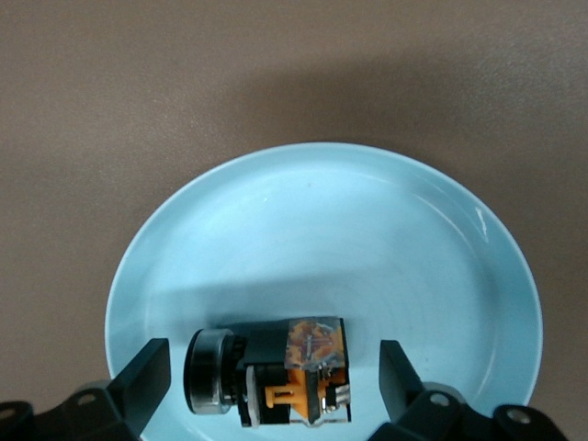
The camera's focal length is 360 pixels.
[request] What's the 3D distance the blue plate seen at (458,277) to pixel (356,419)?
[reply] 8.8 centimetres
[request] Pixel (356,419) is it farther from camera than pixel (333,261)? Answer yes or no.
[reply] Yes
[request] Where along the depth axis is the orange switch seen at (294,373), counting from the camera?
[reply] 13.7 centimetres
